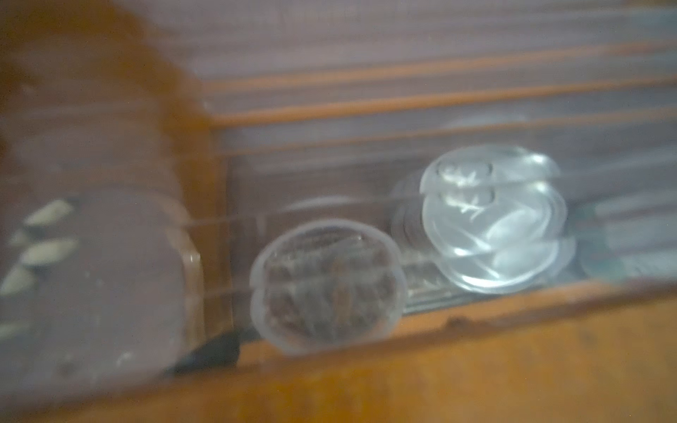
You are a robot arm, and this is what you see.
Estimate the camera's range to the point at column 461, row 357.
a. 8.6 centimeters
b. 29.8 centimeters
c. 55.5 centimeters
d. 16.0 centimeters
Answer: a
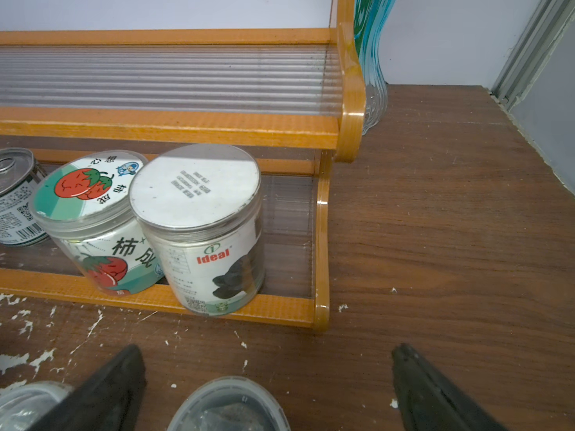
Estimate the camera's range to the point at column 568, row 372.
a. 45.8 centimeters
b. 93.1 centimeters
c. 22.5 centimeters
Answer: c
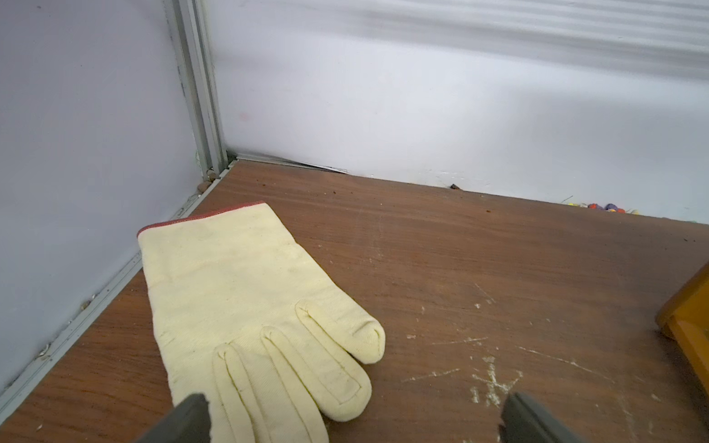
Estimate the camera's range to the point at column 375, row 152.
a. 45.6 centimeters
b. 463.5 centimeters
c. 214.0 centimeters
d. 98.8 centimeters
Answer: a
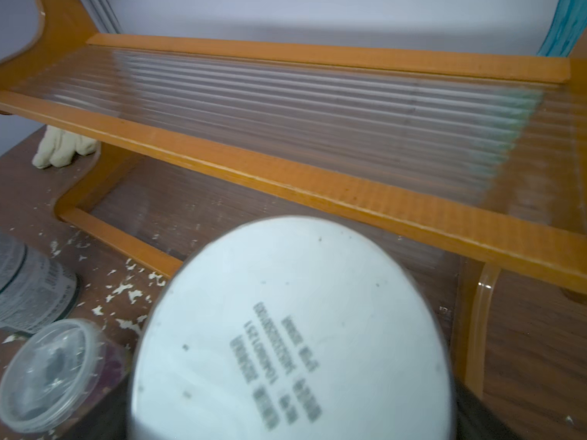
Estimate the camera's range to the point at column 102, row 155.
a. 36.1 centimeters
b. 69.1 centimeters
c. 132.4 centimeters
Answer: a
